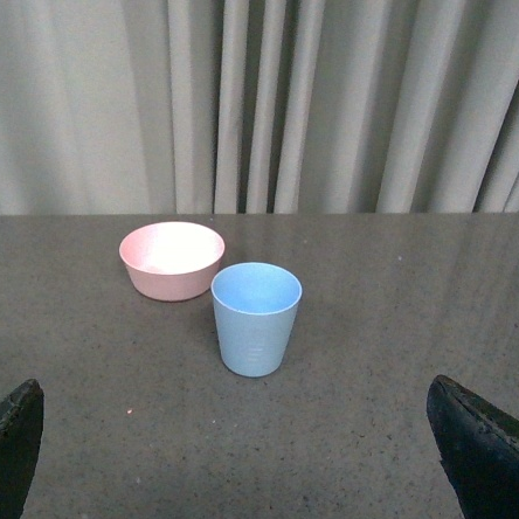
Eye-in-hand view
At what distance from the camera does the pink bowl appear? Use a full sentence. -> Looking through the camera, the pink bowl is about 58.9cm away.
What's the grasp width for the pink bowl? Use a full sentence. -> The pink bowl is roughly 11.6cm across.
